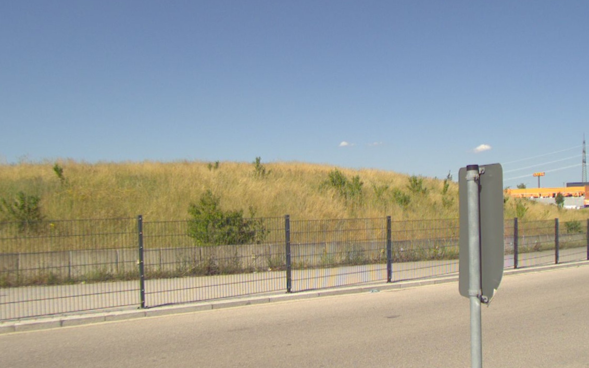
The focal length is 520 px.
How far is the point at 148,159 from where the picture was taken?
26.3 meters

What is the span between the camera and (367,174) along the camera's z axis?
118 ft

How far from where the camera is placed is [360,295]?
29.6ft

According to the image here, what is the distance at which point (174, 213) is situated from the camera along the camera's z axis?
1957 centimetres

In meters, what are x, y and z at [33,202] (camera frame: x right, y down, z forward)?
(-7.54, 0.55, 15.40)

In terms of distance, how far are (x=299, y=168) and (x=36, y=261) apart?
23162 mm

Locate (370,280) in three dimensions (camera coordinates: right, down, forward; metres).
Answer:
(1.68, 2.03, 11.17)

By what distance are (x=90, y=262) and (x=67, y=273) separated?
1.74 feet

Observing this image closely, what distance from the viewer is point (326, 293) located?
9072 millimetres

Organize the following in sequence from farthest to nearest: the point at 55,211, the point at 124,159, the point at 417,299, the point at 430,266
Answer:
the point at 124,159, the point at 55,211, the point at 430,266, the point at 417,299

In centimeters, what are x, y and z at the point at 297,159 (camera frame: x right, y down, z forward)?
(27, -180, 3898)

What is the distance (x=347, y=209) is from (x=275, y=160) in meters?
14.7

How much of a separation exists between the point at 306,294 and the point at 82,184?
48.4 feet

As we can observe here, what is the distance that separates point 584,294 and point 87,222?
1416 centimetres

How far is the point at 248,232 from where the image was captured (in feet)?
52.1

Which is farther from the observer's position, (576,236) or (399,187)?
(399,187)

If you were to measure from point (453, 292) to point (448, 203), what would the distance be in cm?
2377

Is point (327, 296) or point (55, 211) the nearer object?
point (327, 296)

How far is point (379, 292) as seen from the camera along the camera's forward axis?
9.28 metres

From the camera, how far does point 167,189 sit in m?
23.3

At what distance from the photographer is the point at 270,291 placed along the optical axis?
939 cm

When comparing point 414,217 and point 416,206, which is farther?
point 416,206

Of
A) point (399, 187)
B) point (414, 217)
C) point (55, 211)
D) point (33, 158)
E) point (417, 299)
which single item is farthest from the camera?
point (399, 187)
